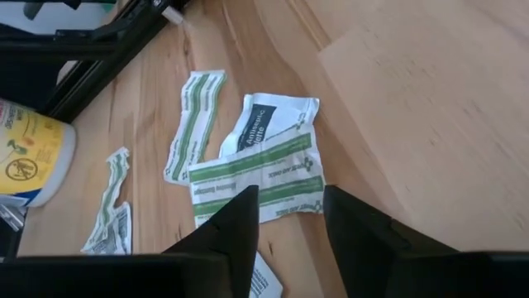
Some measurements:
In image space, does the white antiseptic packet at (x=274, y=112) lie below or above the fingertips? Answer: above
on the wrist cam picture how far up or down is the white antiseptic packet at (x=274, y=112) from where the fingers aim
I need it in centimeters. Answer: 2.1 up
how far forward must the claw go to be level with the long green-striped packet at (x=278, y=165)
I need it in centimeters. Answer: 3.2
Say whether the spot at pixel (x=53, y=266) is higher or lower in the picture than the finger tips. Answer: lower
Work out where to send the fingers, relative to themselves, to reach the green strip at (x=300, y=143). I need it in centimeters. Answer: 0.6 to the right / 1.0 up / 3.3 forward
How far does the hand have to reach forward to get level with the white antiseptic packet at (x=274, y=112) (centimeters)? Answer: 5.6
